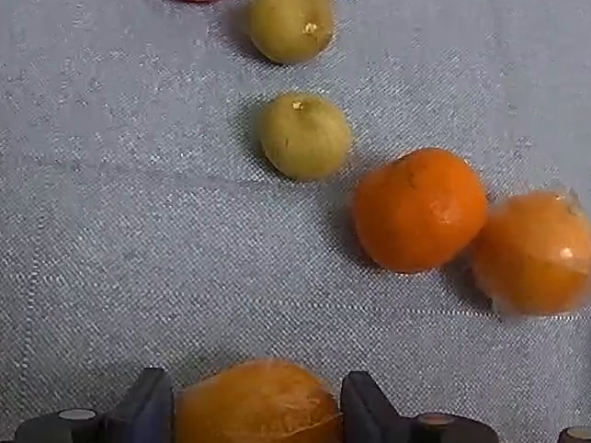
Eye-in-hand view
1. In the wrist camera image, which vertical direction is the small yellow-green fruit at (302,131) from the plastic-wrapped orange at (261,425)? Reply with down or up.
up
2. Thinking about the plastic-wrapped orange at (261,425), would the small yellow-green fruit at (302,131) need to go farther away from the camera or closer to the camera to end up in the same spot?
closer
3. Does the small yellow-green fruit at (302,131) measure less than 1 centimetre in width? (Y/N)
N
